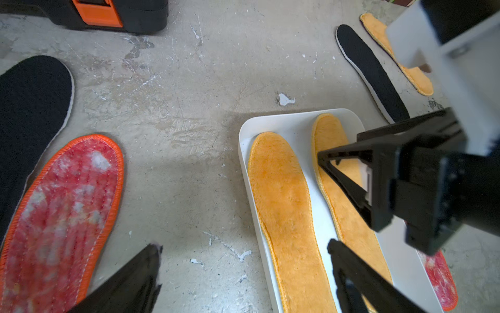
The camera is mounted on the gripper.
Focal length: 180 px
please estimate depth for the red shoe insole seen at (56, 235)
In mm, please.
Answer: 154
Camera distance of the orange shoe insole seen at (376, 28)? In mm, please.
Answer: 417
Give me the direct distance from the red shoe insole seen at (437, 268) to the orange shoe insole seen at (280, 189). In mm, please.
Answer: 261
